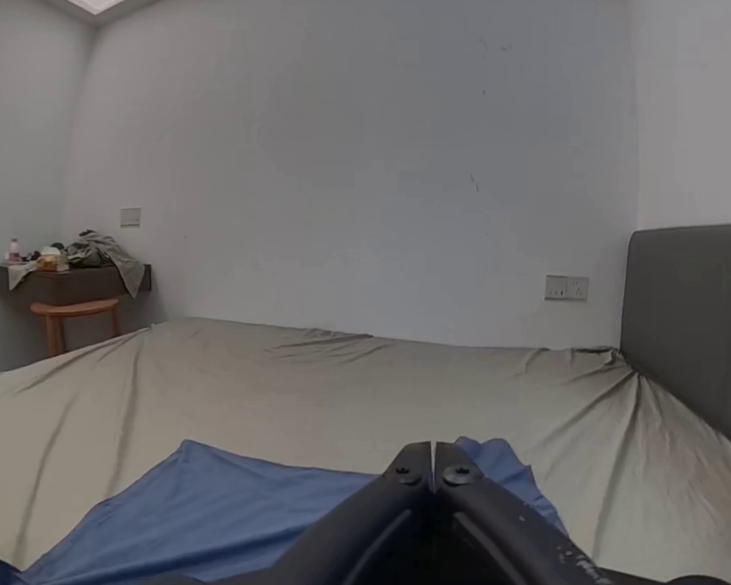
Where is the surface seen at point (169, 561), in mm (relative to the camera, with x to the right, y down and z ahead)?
(-285, 358, 402)

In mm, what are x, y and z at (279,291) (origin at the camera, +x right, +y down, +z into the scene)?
(-383, -2, 1693)

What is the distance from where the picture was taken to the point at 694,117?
79.2cm

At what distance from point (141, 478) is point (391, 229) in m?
1.235

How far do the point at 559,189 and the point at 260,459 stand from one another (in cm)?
136.9

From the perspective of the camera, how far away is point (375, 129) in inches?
59.05

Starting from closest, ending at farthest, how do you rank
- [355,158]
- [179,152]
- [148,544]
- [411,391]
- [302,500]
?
[148,544] < [302,500] < [411,391] < [355,158] < [179,152]

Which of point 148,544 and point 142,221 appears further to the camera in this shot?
point 142,221

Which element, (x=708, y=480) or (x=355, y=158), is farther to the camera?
(x=355, y=158)

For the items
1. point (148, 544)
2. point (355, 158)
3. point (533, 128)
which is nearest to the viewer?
point (148, 544)

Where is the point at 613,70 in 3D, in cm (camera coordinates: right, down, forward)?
(100.9, -95.5, 120.0)

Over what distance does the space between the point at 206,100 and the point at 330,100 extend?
27.32 inches

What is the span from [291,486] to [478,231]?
116.8 centimetres

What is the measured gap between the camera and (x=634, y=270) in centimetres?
118.7

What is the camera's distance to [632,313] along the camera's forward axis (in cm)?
118.4

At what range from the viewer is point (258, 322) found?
5.717 feet

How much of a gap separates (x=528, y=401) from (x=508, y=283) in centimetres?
61.9

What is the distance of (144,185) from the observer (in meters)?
1.854

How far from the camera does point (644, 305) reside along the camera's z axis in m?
1.078

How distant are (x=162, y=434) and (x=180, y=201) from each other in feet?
4.578

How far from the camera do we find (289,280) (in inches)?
65.89

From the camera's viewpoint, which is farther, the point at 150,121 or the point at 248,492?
the point at 150,121

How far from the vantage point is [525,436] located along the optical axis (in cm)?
74.3
